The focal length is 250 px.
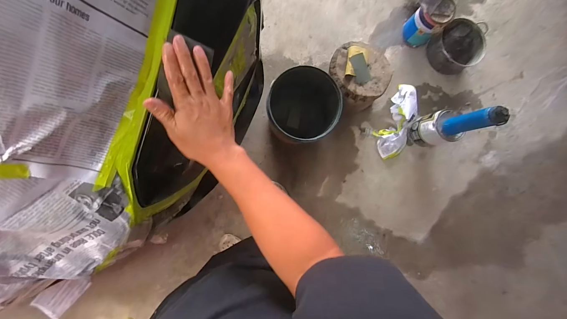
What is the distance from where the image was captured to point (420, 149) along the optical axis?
133.4 centimetres

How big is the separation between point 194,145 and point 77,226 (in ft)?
0.595

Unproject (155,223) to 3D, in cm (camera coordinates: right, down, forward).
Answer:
(-22.6, 11.3, 43.8)

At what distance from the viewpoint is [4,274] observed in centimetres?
30.7

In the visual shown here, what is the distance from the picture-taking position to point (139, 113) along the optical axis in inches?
13.19

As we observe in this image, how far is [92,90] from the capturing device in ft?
0.929

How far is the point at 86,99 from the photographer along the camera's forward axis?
0.280m

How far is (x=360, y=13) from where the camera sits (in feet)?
4.575

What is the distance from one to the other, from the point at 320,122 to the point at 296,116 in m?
0.114

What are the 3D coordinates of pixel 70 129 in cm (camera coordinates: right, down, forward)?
(-24.6, -3.5, 28.8)

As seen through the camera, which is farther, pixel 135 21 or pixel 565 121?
pixel 565 121

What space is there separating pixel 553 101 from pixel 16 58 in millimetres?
2198

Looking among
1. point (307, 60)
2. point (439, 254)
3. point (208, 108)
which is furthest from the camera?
point (307, 60)

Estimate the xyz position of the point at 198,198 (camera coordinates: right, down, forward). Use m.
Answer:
(-0.254, 0.118, 0.744)

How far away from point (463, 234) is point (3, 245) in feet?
5.401

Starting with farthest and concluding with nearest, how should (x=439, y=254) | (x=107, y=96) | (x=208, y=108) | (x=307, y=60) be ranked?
(x=307, y=60)
(x=439, y=254)
(x=208, y=108)
(x=107, y=96)

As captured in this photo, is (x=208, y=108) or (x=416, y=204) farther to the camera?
(x=416, y=204)

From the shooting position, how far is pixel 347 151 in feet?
4.289

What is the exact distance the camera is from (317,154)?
1.280 meters

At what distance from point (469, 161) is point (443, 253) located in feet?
1.836

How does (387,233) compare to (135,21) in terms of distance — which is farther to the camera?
(387,233)

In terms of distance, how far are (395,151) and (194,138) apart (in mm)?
1192

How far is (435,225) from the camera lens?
4.435ft
